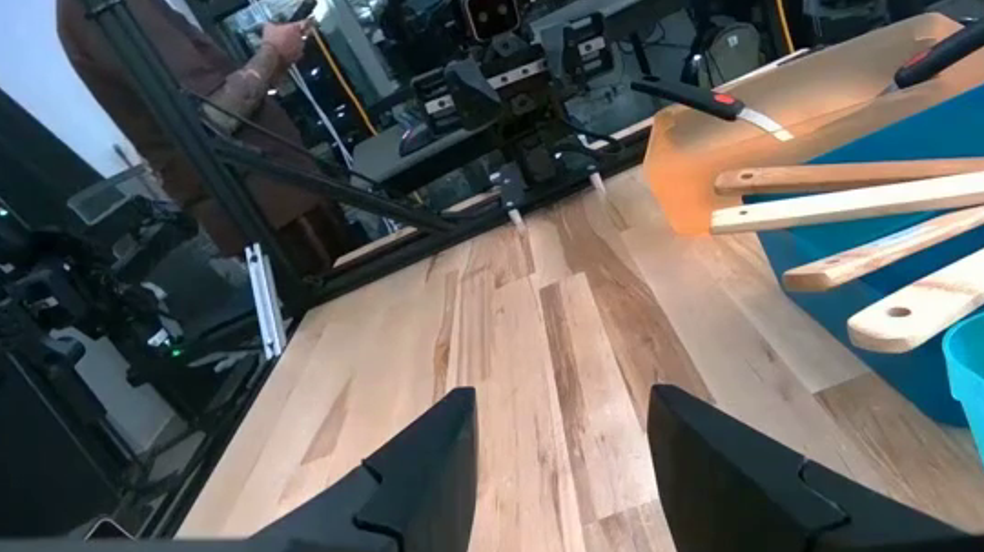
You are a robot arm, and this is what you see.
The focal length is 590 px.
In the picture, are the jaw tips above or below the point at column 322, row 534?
above
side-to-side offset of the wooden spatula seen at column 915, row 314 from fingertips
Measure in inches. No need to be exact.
right by 5 in
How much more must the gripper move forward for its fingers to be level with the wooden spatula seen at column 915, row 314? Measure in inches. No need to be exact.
~4 in
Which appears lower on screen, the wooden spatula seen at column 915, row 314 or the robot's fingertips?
the robot's fingertips
